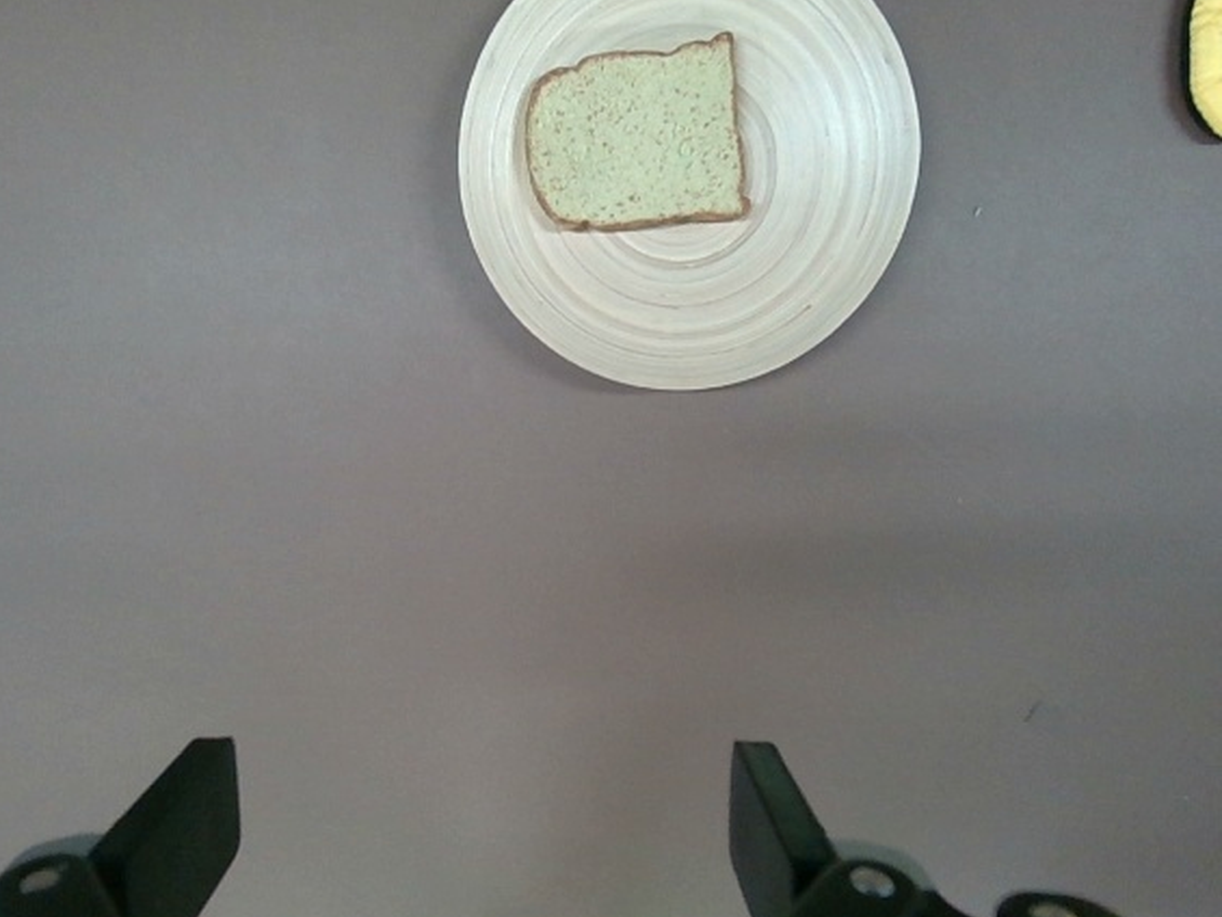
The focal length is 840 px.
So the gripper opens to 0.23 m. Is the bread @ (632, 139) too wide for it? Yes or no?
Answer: no
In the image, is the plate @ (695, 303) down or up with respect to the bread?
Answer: down
